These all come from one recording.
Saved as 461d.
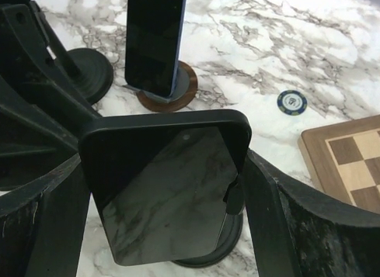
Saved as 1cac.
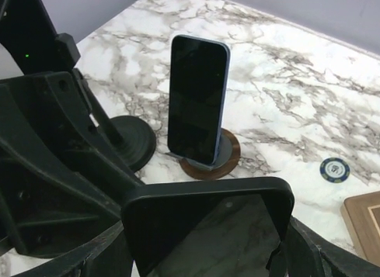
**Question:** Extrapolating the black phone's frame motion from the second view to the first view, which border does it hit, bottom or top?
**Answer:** top

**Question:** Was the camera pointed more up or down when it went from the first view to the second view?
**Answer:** up

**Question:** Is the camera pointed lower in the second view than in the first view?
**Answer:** no

